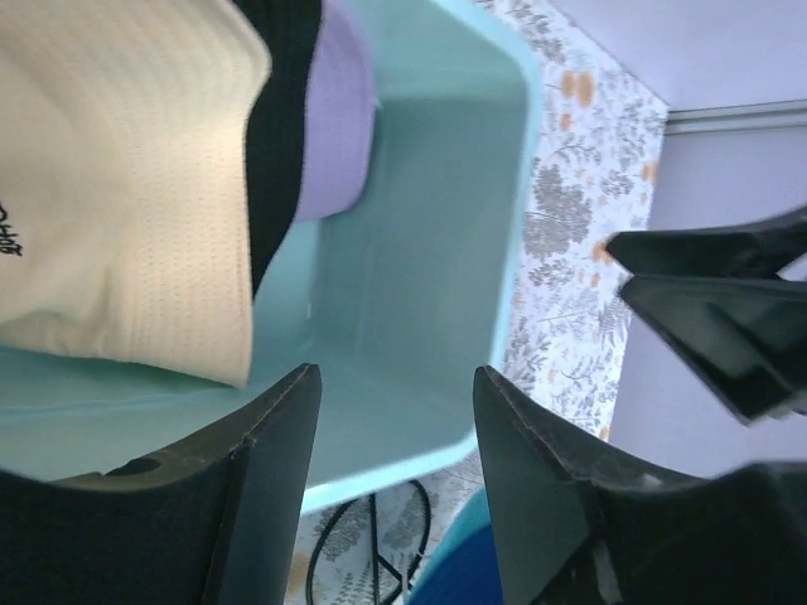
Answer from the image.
1. If the camera photo were rotated 360 degrees, which side of the lavender hat at (341, 101) would the tan hat at (127, 97) appear on: left or right?
Left.
2. Suppose the image were accidentally flipped horizontally. Would the lavender hat at (341, 101) then show up to the left or right of the tan hat at (127, 97)?
Left.
